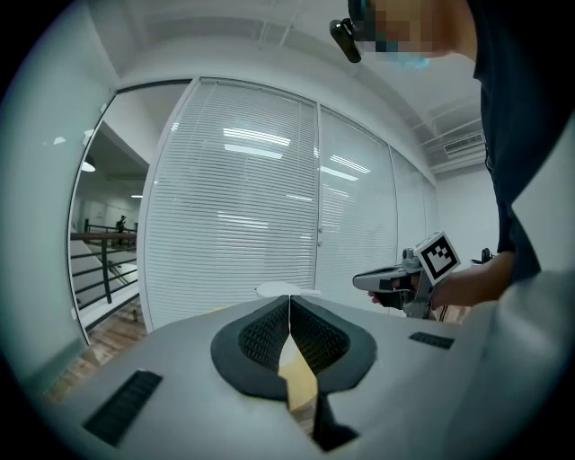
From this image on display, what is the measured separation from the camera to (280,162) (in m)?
0.906

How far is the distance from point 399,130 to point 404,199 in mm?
1304

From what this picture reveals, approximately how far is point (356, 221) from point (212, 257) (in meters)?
1.116

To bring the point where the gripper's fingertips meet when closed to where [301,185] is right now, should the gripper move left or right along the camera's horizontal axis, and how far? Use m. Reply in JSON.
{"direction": "right", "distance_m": 0.083}

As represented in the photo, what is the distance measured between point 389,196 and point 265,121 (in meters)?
1.460

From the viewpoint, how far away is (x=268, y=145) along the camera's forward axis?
2.885 ft

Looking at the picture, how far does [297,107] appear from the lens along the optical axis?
98.9 cm

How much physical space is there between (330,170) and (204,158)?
3.053ft

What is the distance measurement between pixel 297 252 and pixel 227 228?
477mm

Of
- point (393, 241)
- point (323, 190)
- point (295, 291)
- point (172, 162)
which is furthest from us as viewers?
point (393, 241)

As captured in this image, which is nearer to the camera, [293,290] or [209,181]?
[293,290]

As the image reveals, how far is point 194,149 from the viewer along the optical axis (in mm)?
700

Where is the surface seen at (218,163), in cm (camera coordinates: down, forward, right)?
(-41.2, 75.8, -44.4)

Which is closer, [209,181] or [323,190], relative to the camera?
[209,181]

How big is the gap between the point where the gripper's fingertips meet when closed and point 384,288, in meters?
0.194

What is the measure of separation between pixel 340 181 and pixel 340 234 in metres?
0.447

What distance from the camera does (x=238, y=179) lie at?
0.800m

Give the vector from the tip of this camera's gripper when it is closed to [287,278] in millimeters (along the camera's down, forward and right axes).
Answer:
(277, 761, -19)

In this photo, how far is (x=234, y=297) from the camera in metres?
0.745

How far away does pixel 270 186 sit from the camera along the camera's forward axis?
873 mm

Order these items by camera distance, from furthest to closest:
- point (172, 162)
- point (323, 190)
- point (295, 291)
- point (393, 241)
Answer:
1. point (393, 241)
2. point (323, 190)
3. point (172, 162)
4. point (295, 291)

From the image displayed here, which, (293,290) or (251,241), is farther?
(251,241)

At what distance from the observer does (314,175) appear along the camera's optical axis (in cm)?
99.2

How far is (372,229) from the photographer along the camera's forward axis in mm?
1167

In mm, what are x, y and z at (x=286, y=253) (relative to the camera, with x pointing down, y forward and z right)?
(166, 880, -17)

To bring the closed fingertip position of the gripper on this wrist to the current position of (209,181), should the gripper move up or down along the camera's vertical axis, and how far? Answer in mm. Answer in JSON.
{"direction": "up", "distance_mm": 345}

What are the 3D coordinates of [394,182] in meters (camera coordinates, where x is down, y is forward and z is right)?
(-0.566, 1.375, 1.307)
